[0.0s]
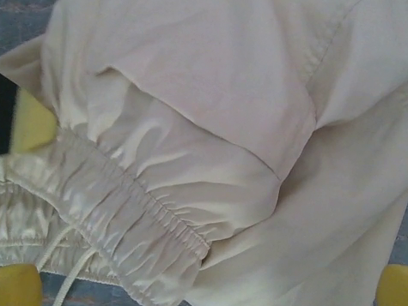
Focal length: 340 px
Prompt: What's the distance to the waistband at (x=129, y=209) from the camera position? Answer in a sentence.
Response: I'd say 19.2 centimeters.

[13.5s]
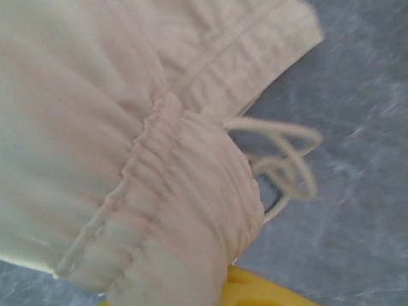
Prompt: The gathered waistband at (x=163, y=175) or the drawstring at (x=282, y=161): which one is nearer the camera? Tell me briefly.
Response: the gathered waistband

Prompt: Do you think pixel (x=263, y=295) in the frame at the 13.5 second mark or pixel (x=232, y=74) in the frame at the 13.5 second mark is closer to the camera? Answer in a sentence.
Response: Pixel (x=263, y=295) in the frame at the 13.5 second mark is in front.

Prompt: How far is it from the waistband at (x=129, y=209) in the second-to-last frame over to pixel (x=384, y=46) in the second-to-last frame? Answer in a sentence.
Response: I get 18.5 centimeters.

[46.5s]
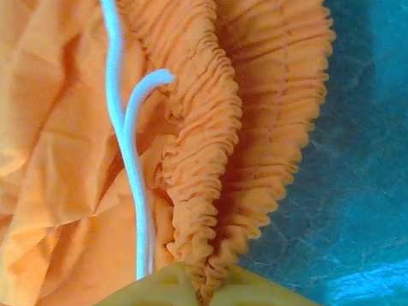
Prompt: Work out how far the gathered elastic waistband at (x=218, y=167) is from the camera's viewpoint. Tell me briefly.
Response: Looks like 9.8 centimeters.

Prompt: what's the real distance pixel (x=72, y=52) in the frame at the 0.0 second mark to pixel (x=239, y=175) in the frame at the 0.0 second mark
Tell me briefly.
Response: Straight line: 13.0 centimeters.

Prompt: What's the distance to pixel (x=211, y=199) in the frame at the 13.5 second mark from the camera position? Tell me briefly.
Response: Around 7.4 centimeters.

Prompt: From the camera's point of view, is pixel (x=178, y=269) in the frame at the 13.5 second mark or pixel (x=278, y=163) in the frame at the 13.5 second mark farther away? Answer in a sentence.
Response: Pixel (x=278, y=163) in the frame at the 13.5 second mark is farther.

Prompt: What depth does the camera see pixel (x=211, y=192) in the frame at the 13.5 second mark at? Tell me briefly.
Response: Roughly 7.4 centimeters from the viewpoint.

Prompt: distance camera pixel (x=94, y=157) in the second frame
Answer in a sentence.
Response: I'd estimate 6.4 centimeters.

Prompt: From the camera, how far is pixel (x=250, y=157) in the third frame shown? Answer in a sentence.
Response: Pixel (x=250, y=157) in the third frame shown sits about 10.6 centimeters away.

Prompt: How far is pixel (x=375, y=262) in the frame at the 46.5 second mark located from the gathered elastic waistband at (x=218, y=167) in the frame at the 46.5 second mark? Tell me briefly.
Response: Somewhere around 7.9 centimeters.

